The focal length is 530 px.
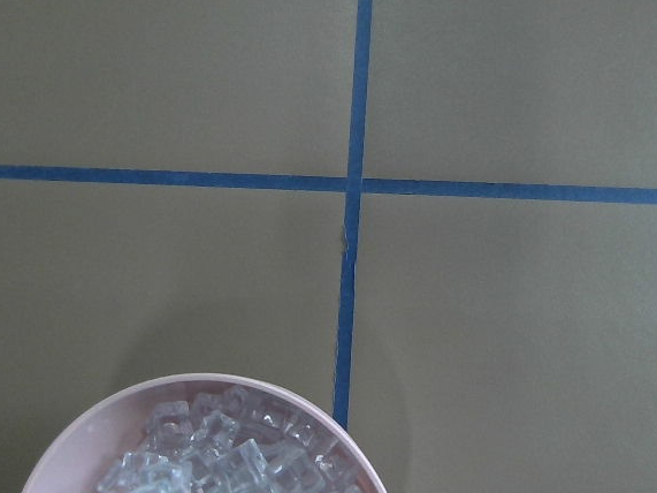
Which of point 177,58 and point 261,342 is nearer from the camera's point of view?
point 261,342

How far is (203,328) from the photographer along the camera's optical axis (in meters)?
0.37

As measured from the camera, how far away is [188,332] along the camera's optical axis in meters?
0.37

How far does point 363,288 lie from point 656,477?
21.9 cm

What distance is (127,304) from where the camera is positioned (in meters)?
0.37

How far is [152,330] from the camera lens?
1.211 feet

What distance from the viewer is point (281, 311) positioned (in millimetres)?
361

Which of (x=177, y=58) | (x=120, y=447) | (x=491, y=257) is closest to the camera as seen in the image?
(x=120, y=447)

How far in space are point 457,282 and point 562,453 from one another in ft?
0.41

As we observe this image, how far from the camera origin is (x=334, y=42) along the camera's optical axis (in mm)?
373

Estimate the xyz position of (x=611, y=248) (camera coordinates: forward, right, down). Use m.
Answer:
(0.342, 0.184, 0.001)

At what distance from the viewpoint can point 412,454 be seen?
34.4 cm

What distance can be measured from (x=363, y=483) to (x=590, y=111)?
276 millimetres

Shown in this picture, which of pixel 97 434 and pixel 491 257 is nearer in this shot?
pixel 97 434

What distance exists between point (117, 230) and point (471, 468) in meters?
0.29

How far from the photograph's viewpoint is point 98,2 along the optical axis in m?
0.40

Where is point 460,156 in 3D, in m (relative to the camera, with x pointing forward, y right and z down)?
(0.357, 0.089, -0.061)

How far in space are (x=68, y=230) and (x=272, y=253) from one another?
0.15 metres

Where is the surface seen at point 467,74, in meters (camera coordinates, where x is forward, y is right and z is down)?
(0.361, 0.095, -0.117)

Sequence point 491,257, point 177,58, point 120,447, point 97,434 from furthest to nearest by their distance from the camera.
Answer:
point 177,58, point 491,257, point 120,447, point 97,434

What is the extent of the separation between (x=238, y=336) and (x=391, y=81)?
204 millimetres

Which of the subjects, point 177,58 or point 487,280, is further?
point 177,58

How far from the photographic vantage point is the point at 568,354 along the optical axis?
1.113 feet
